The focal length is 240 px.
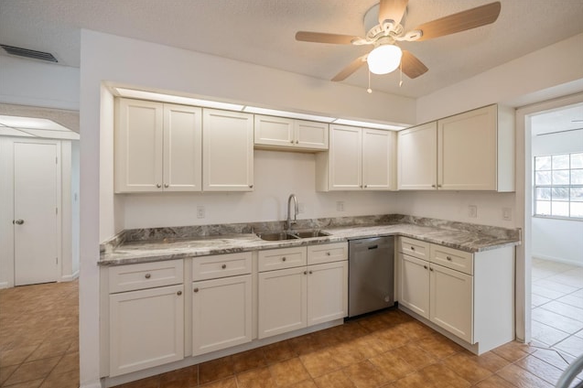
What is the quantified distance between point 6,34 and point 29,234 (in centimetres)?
289

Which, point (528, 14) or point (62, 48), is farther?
point (62, 48)

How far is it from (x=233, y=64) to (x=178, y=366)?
8.30ft

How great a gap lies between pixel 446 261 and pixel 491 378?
0.87 m

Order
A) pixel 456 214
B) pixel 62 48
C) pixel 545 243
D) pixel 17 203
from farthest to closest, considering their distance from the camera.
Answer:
pixel 545 243
pixel 17 203
pixel 456 214
pixel 62 48

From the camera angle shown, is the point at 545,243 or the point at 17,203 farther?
the point at 545,243

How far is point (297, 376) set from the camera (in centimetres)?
183

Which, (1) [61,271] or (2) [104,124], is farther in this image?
(1) [61,271]

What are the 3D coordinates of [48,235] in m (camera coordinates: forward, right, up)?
(3.48, -3.48, -0.60)

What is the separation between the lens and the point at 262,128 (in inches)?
96.0

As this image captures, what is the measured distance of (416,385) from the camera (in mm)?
1744

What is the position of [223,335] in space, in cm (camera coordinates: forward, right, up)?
(199, -56, -116)

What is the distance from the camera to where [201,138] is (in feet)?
7.23

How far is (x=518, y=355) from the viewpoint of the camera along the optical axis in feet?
6.70

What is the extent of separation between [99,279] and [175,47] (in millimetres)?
1834

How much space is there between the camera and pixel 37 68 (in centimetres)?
210

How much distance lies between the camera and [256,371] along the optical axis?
189cm

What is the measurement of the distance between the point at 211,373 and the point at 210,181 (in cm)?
155

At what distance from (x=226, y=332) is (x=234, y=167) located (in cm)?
143

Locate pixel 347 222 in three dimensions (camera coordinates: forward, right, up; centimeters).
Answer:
(324, 75, -38)

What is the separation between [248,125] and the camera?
2.37 metres

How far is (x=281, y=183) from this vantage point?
288 cm

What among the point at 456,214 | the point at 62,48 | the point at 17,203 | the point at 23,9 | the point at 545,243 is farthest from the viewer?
the point at 545,243
